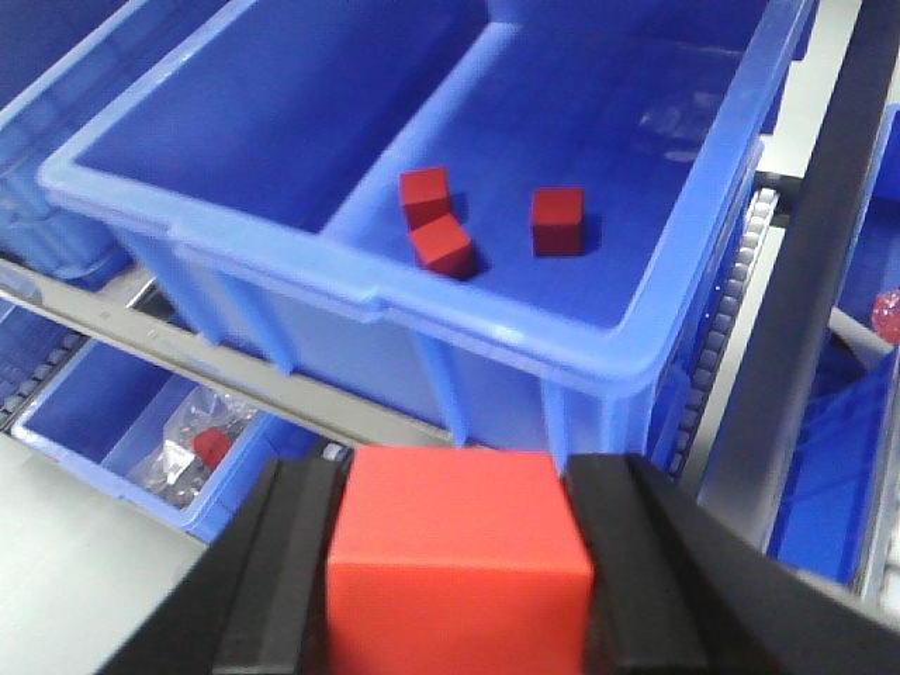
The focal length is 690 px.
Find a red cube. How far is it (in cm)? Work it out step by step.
Pixel: (457, 570)
Edge pixels: (328, 561), (589, 561)
Size in pixels = 589 - 328 = 261 px
Physical size ≈ 3.3 cm
Depth = focal length · physical size / size in pixels = 690 · 3.3 / 261 = 8.7 cm
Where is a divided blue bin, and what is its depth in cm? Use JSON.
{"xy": [352, 288], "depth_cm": 31.2}
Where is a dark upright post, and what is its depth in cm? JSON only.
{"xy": [802, 281], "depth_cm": 45.4}
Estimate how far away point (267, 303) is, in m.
0.421
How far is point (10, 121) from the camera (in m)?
0.485
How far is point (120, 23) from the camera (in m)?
0.577
